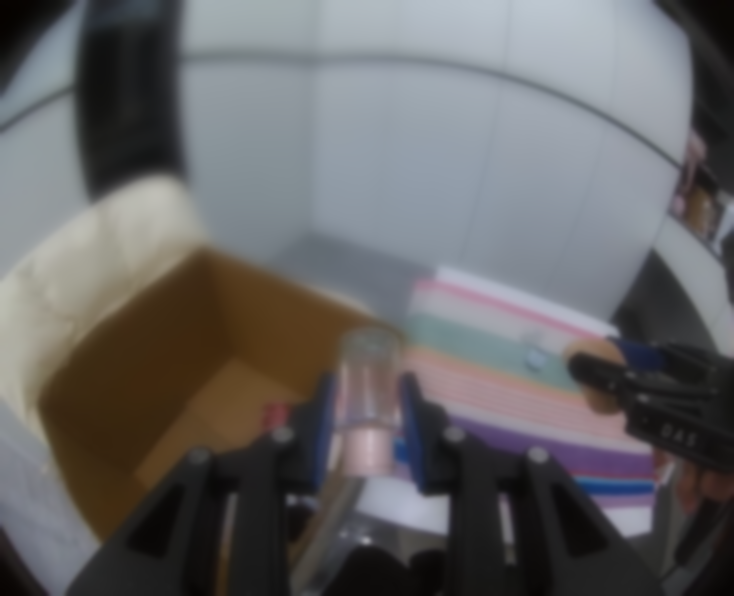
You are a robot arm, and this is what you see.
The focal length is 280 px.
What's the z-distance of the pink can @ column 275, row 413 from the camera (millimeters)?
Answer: From the look of it, the pink can @ column 275, row 413 is 334 millimeters from the camera.
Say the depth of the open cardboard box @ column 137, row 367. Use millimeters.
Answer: Measured from the camera, the open cardboard box @ column 137, row 367 is 255 millimeters away.
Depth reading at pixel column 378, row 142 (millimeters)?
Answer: Measured from the camera, pixel column 378, row 142 is 1157 millimeters away.
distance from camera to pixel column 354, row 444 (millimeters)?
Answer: Seen from the camera, pixel column 354, row 444 lies at a depth of 103 millimeters.
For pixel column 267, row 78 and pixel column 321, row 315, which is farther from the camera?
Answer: Looking at pixel column 267, row 78 and pixel column 321, row 315, the one further back is pixel column 267, row 78.
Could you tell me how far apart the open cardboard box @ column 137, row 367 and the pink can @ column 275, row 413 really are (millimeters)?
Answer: The real-world distance between the open cardboard box @ column 137, row 367 and the pink can @ column 275, row 413 is approximately 190 millimeters.
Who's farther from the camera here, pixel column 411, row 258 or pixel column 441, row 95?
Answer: Out of pixel column 411, row 258 and pixel column 441, row 95, the one further from the camera is pixel column 411, row 258.
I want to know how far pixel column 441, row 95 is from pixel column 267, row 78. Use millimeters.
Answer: distance from pixel column 441, row 95 to pixel column 267, row 78 is roughly 739 millimeters
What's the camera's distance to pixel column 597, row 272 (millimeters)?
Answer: The camera is separated from pixel column 597, row 272 by 997 millimeters.
